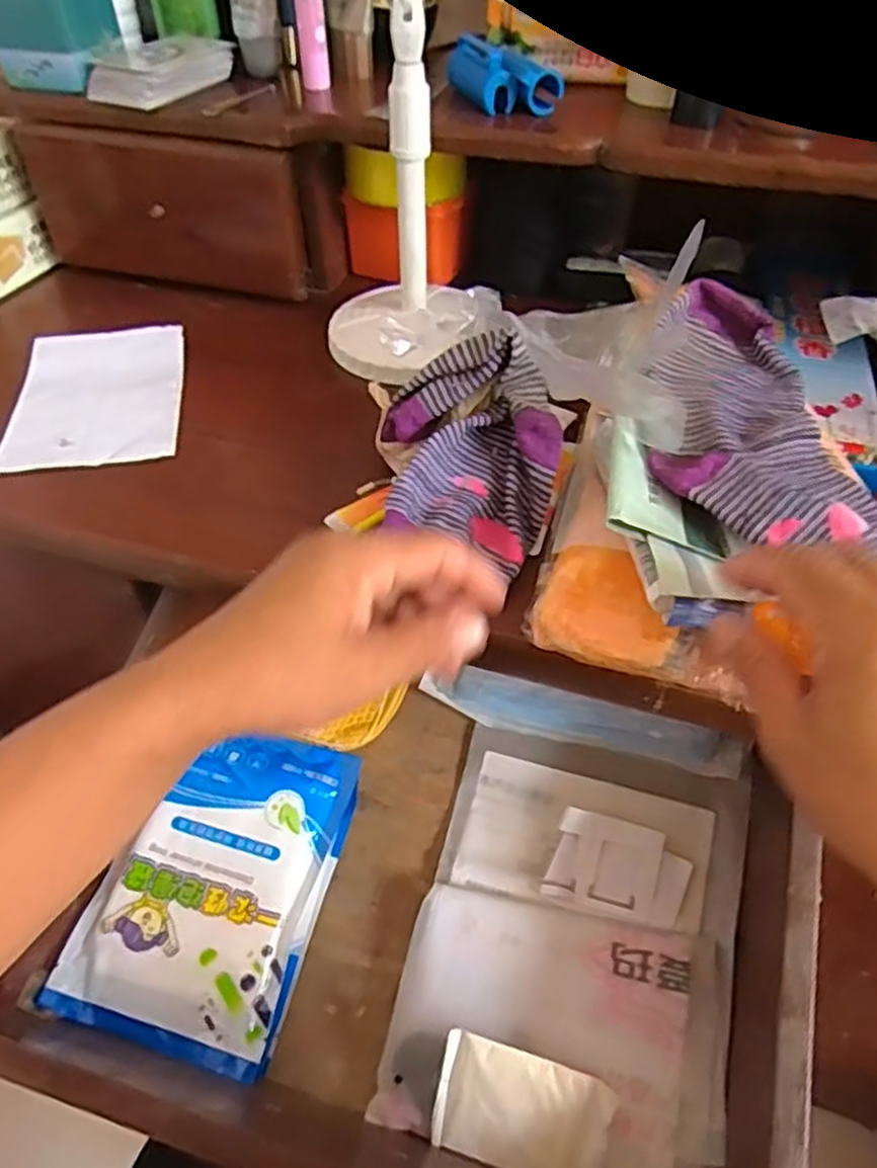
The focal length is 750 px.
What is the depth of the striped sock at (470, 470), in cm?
38.2
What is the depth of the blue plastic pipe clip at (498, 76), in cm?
50.4
